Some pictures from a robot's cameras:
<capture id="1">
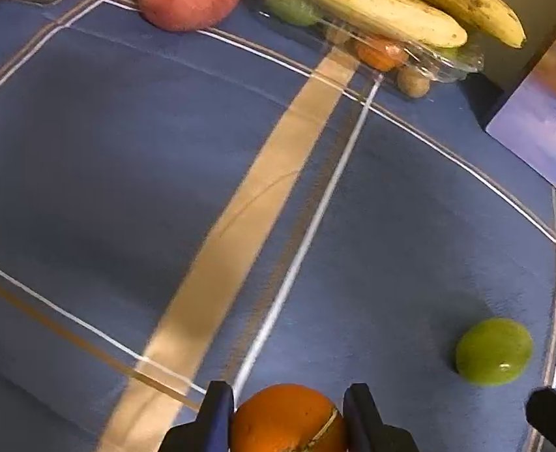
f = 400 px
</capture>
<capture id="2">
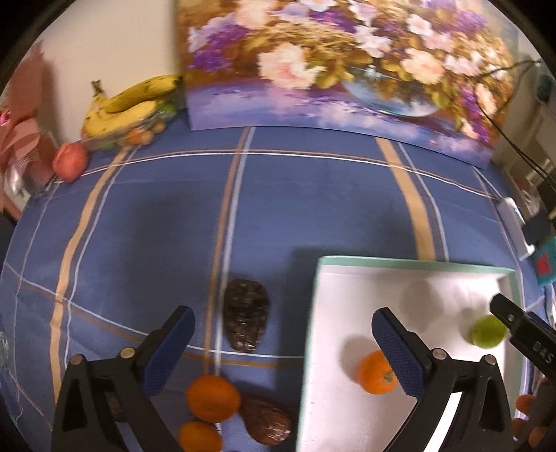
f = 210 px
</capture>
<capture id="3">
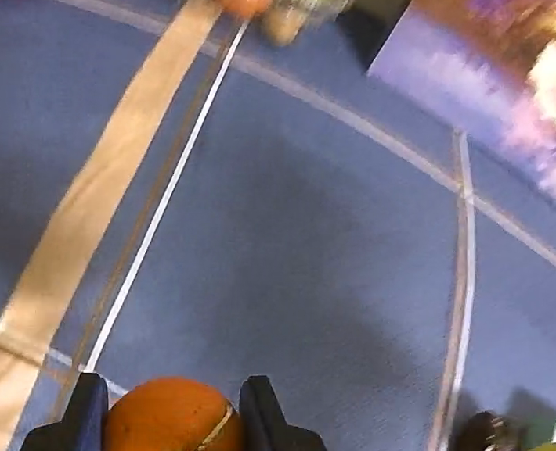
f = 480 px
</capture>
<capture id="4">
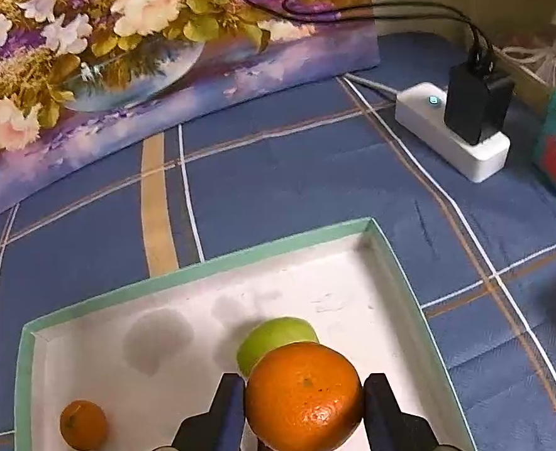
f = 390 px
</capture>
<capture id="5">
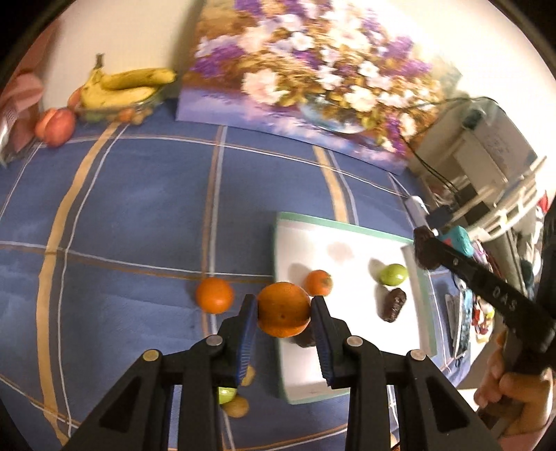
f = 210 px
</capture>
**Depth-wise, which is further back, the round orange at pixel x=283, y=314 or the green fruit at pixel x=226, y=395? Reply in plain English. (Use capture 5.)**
The green fruit is more distant.

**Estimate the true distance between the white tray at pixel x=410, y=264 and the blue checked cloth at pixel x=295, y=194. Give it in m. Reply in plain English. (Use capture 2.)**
Best guess: 0.13 meters.

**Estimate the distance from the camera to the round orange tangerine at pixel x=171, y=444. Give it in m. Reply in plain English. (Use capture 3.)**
Close to 0.09 meters.

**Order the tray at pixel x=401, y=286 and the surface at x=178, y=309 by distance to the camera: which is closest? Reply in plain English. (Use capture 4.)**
It's the tray at pixel x=401, y=286.

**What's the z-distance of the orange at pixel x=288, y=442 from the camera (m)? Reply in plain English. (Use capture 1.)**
Roughly 0.09 meters.

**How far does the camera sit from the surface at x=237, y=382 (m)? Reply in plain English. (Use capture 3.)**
0.21 meters or so.

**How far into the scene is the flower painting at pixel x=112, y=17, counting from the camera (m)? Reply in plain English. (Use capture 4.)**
0.33 meters.

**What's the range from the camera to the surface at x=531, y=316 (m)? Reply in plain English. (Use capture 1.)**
Approximately 0.23 meters.

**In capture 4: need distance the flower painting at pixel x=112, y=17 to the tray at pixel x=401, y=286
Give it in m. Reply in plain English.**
I'd say 0.37 meters.

